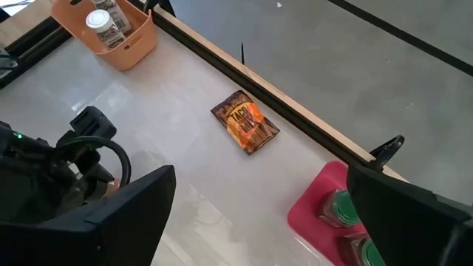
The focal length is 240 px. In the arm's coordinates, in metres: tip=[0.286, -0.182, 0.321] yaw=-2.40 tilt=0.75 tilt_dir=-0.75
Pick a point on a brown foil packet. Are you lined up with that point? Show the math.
Brown foil packet: pixel (252, 129)
Spot straight below the gripper: (260, 216)
Gap right in the image ≈ -0.011 m
Gap up in the image ≈ 0.154 m
Image right, in the arm's axes = (cos(yaw), sin(yaw)) = (cos(-2.40), sin(-2.40)) = (-0.737, -0.675)
Image up, in the arm's axes = (-sin(yaw), cos(yaw)) = (0.675, -0.737)
Move = gap right × image right + gap up × image up = -0.011 × (-0.737, -0.675) + 0.154 × (0.675, -0.737) = (0.112, -0.106) m
Goal = tip + move = (0.286, -0.182) + (0.112, -0.106) = (0.398, -0.288) m
Distance to move = √(0.112² + (-0.106)²) = 0.154 m
Lined up (within 0.02 m)? 0.154 ≥ 0.02, so no
